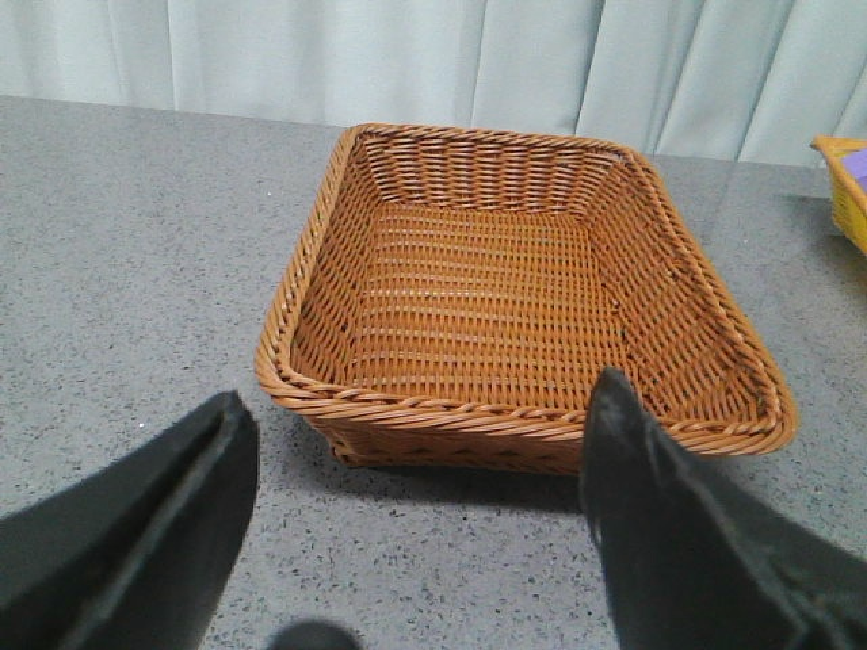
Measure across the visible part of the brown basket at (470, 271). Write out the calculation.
Physical span ~ 24.2 cm
Edge pixels: (276, 291), (737, 309)
Apparent span = sqrt((737 - 276)**2 + (309 - 291)**2) = 461 px
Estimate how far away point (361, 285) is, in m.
0.43
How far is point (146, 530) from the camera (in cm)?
7.6
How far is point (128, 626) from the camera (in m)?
0.07
